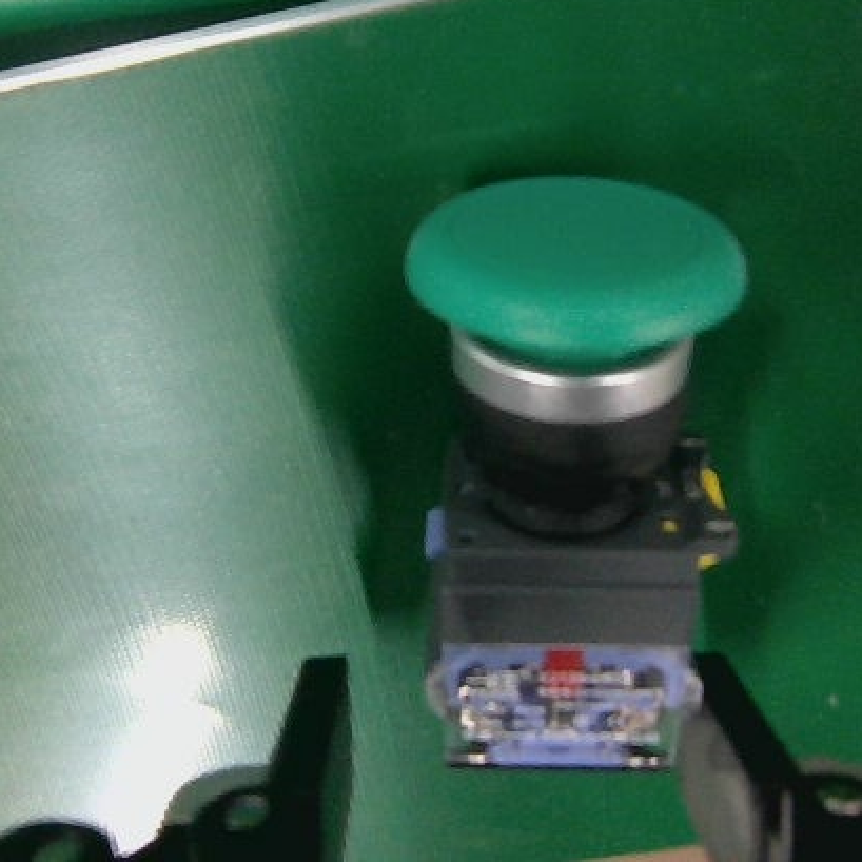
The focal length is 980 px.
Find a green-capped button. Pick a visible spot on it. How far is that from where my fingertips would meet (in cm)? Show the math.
Where the fingertips would meet: at (510, 709), depth ≈ 16.0 cm
Green-capped button: at (563, 270), depth ≈ 11.0 cm
Forward = object depth - fingertip depth = 11.0 - 16.0 = -5.0 cm
Right of the fingertips ≈ 0.2 cm
Down from the fingertips ≈ -6.7 cm
Straight-line distance = √(forward² + right² + down²) = √((-5.0)² + 0.2² + (-6.7)²) = 8.4 cm
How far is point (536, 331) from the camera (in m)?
0.108
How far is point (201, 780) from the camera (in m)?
0.114
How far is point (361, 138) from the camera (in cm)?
12.7
